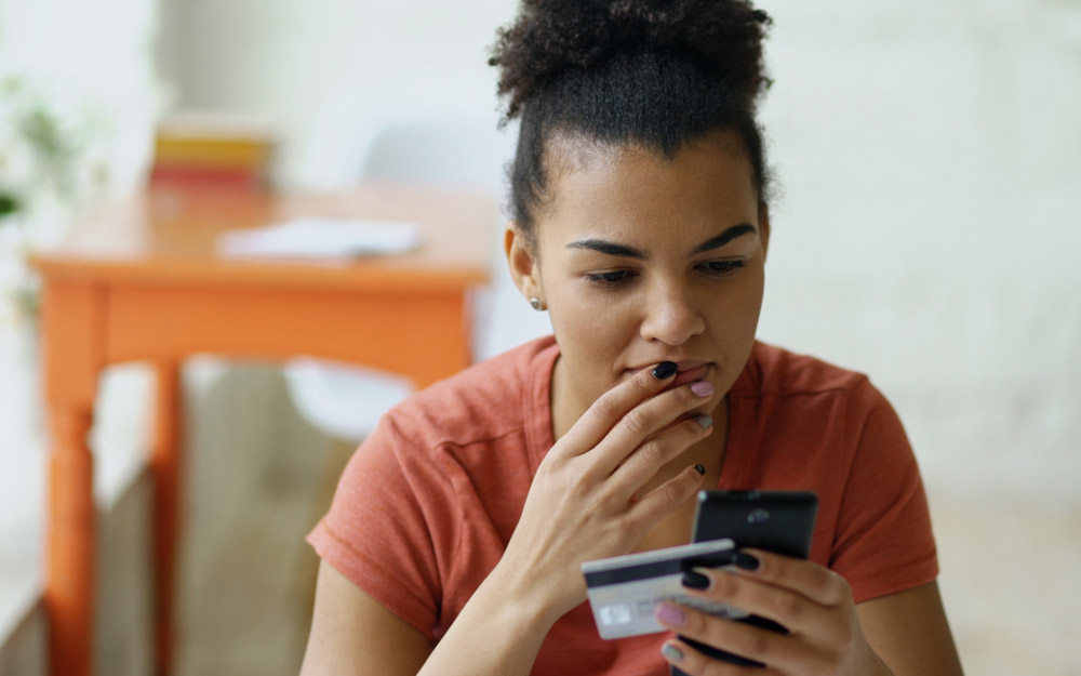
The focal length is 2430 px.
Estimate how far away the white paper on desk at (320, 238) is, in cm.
233.8
